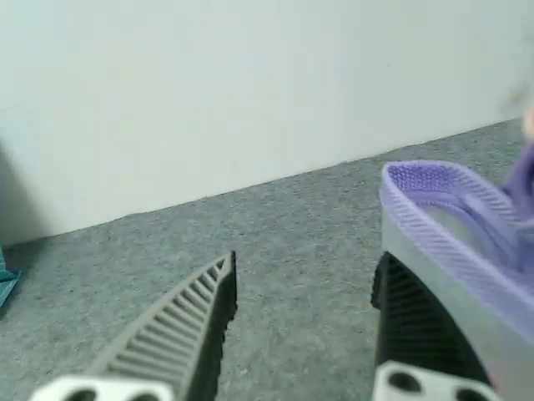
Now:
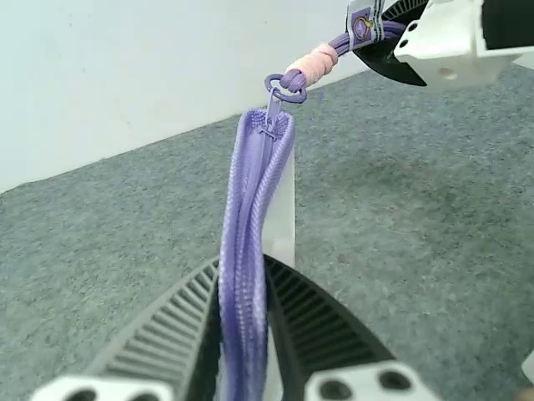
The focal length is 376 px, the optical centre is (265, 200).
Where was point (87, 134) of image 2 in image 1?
[194, 172]
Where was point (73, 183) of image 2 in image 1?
[174, 219]
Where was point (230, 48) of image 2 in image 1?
[348, 92]
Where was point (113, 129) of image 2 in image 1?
[219, 168]
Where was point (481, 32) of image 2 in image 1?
out of view
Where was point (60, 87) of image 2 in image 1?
[176, 125]
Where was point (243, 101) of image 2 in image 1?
[354, 148]
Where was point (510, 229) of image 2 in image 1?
out of view
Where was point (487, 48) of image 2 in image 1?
out of view
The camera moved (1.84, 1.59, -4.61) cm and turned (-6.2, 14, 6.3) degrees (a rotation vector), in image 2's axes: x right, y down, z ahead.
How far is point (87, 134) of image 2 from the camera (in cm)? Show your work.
Same point in image 1: (194, 172)
Lens distortion: small
Without the rotation = (194, 172) rotated by (6.2, -14, -6.3) degrees = (85, 141)
Parallax in y = 141 - 134 = 7 px, too small to triangulate
Estimated depth ≈ 52.7 cm
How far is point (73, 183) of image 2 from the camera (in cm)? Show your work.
Same point in image 1: (174, 219)
Lens distortion: small
Without the rotation = (174, 219) rotated by (6.2, -14, -6.3) degrees = (69, 194)
Parallax in y = 194 - 183 = 11 px
Pixels from centre = 194 - 200 = -6 px
Depth = (focal length × move down - pixels from centre × move ahead) / parallax = (376 × 1.59 - (-6) × (-4.61)) / 11 = (597.84 - 27.66) / 11 = 570.18 / 11 = 51.8 cm
